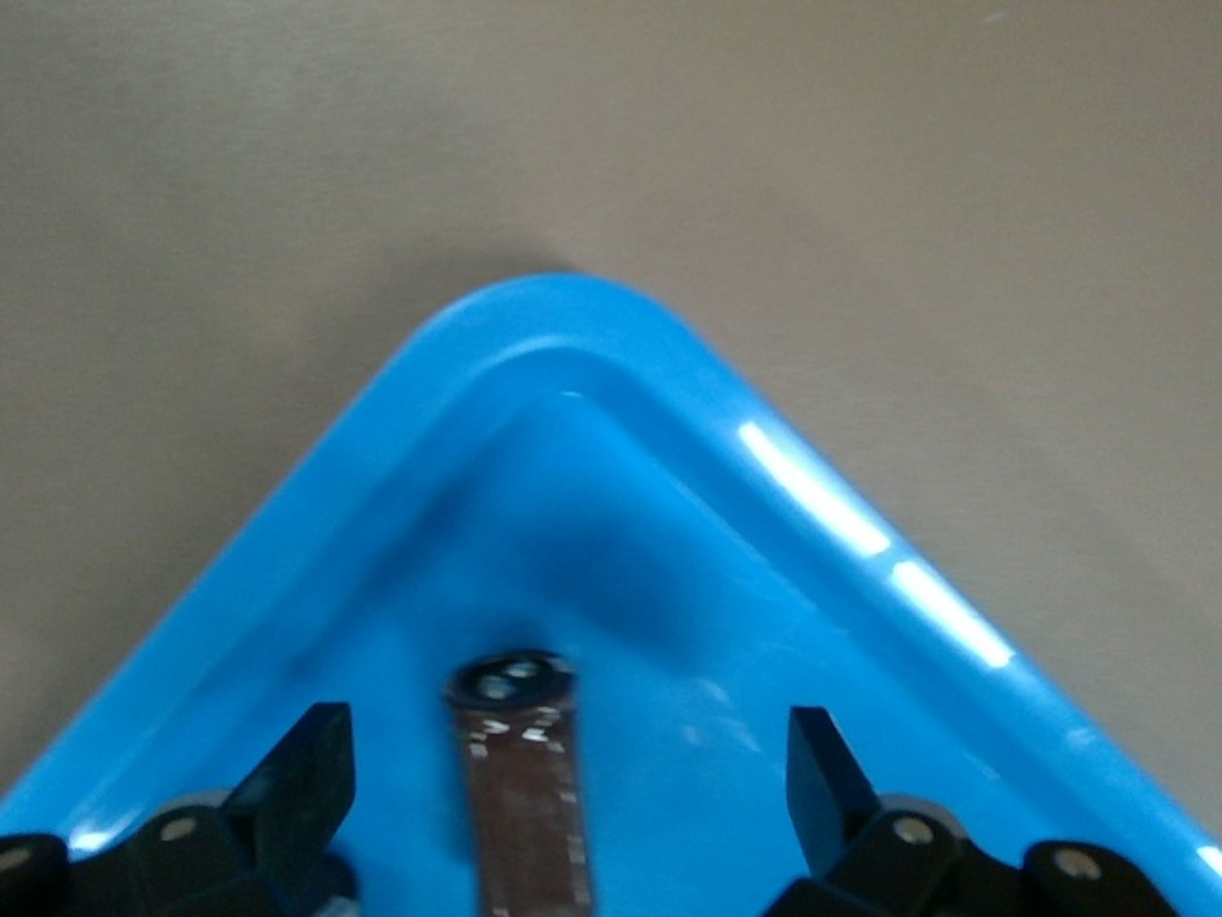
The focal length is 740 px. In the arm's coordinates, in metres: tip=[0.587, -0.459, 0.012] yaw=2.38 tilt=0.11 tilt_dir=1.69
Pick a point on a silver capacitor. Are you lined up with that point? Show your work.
Silver capacitor: at (520, 791)
Spot straight below the gripper: (570, 746)
Offset right in the picture ≈ -0.011 m
Offset up in the picture ≈ -0.004 m
Picture right, in the arm's axes = (cos(yaw), sin(yaw)) = (cos(2.38), sin(2.38)) = (-0.724, 0.690)
Picture up, in the arm's axes = (-sin(yaw), cos(yaw)) = (-0.690, -0.724)
Move = offset right · picture right + offset up · picture up = -0.011 · (-0.724, 0.690) + (-0.004) · (-0.690, -0.724) = (0.011, -0.005) m
New position = tip + move = (0.587, -0.459) + (0.011, -0.005) = (0.598, -0.464) m
Distance to move = √(0.011² + (-0.005)²) = 0.012 m
Lined up (within 0.02 m)? 0.012 < 0.02, so yes
